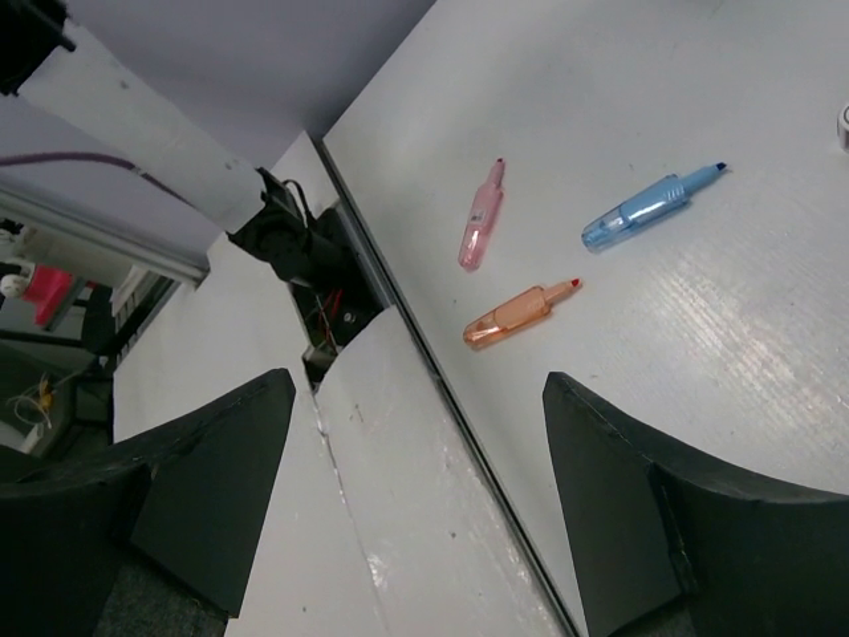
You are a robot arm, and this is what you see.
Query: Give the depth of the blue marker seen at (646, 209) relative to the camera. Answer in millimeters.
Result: Around 396 millimeters.
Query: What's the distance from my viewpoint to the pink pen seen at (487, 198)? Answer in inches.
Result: That's 20 inches.
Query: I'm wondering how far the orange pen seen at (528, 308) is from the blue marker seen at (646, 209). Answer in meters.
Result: ~0.12 meters
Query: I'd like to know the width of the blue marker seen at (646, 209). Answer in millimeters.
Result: It measures about 26 millimeters.
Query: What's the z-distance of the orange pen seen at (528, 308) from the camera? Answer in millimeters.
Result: The orange pen seen at (528, 308) sits about 437 millimeters away.
